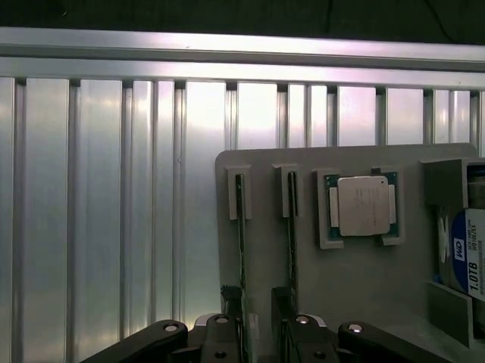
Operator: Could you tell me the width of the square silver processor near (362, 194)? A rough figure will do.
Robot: Roughly 4 cm.
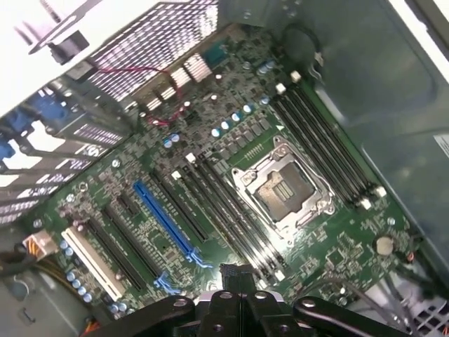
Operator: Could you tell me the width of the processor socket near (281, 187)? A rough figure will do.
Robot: Roughly 8 cm.
